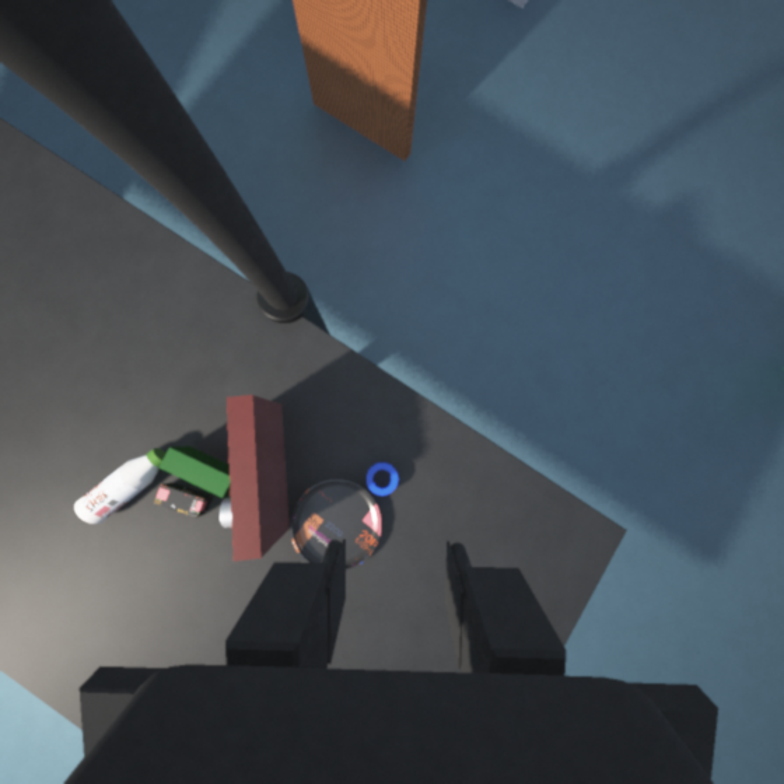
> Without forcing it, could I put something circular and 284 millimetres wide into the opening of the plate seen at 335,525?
No
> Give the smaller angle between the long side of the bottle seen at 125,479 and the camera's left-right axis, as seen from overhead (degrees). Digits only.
41
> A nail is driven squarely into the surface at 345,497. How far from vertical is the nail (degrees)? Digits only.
0
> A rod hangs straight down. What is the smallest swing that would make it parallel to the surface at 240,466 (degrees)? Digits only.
90
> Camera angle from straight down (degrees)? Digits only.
7
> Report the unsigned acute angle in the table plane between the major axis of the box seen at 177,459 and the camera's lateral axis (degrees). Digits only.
25
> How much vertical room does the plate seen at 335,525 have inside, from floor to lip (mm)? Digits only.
11
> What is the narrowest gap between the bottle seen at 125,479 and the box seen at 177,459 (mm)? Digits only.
10
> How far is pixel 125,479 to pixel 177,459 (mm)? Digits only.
88
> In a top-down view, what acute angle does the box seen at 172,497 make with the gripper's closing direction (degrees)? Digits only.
17
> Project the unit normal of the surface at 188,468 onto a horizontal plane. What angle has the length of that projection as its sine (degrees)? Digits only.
0
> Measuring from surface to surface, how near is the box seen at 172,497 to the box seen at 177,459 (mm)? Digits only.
22
